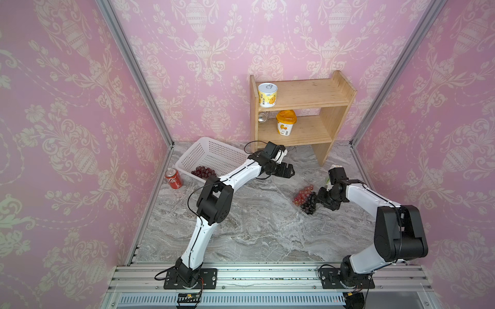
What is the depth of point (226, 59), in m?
0.87
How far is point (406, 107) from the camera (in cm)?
85.2
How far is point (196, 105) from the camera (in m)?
1.06
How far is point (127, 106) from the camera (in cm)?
85.3
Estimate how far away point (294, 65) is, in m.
0.89
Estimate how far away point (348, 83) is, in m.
0.78
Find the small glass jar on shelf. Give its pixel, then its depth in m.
(263, 116), 0.965 m
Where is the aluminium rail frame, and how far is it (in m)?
(298, 283), 0.745 m
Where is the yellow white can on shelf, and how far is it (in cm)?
(267, 92), 71.6 cm
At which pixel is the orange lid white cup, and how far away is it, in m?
(285, 119), 0.895 m
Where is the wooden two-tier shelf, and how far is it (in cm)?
(311, 113), 110.0 cm
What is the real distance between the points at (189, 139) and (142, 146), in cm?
33.2
